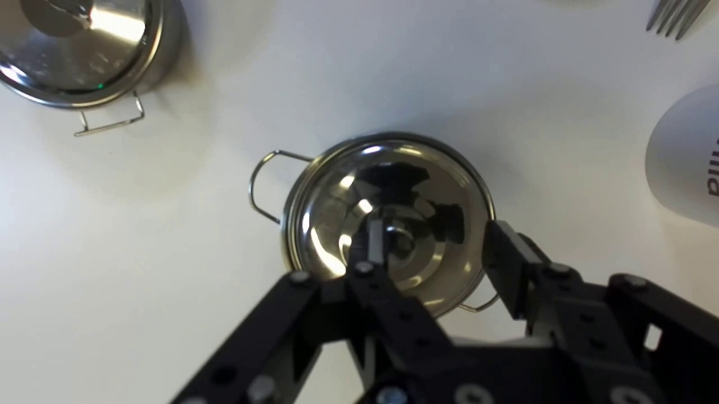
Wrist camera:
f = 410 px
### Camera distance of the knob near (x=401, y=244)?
6.7 inches

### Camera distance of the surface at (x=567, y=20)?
8.9 inches

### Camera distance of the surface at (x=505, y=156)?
9.6 inches

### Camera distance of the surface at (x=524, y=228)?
9.9 inches

